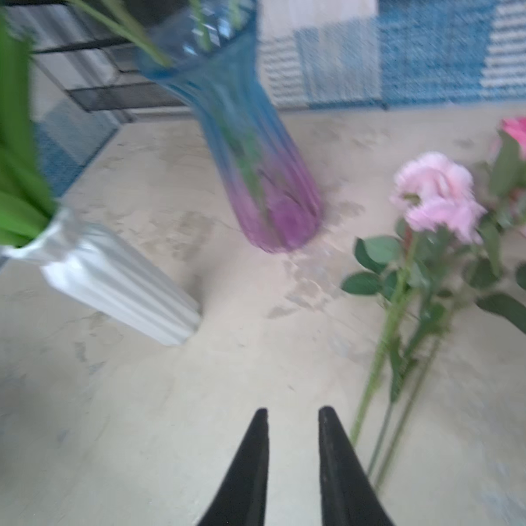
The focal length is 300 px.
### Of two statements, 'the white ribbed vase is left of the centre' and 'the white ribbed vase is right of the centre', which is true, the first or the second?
the first

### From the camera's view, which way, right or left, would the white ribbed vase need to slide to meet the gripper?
right

